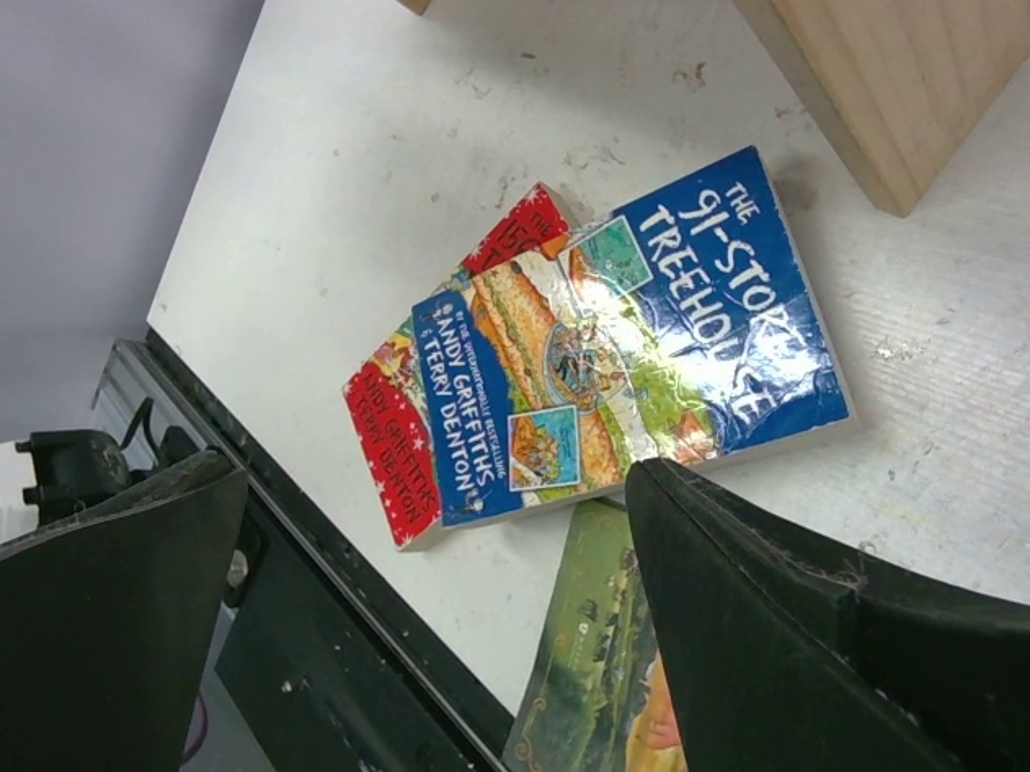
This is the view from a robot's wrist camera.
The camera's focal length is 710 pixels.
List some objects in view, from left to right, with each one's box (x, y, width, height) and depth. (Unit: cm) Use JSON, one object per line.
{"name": "red paperback book", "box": [343, 183, 227, 367], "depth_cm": 46.5}
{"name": "blue paperback book", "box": [413, 147, 439, 380], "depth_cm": 31.3}
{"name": "green book", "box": [503, 501, 184, 271], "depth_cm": 34.4}

